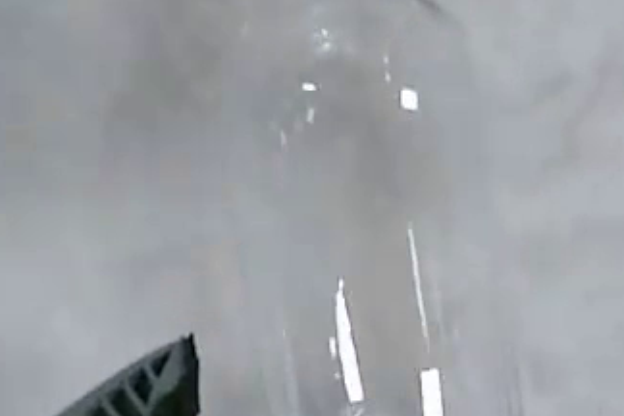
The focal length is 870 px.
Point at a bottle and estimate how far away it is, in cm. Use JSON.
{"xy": [374, 276], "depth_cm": 16.6}
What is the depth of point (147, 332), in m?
0.165
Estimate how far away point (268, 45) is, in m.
0.155
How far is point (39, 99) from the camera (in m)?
0.155
